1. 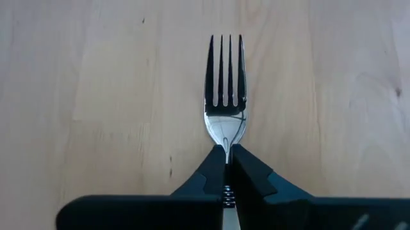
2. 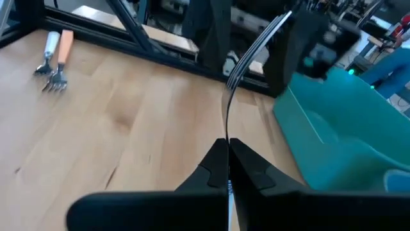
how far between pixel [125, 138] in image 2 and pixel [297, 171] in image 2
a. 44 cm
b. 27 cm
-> b. 27 cm
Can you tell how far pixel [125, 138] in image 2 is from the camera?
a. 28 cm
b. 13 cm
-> a. 28 cm
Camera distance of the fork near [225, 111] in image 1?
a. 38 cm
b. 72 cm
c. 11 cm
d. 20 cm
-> c. 11 cm
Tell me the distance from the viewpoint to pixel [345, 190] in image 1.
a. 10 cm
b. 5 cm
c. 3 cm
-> a. 10 cm
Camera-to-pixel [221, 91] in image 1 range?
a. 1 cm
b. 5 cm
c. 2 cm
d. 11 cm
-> d. 11 cm
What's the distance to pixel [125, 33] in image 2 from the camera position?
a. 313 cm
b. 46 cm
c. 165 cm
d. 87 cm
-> b. 46 cm
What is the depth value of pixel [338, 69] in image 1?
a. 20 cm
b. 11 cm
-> b. 11 cm
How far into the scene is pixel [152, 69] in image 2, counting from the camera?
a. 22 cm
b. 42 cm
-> b. 42 cm
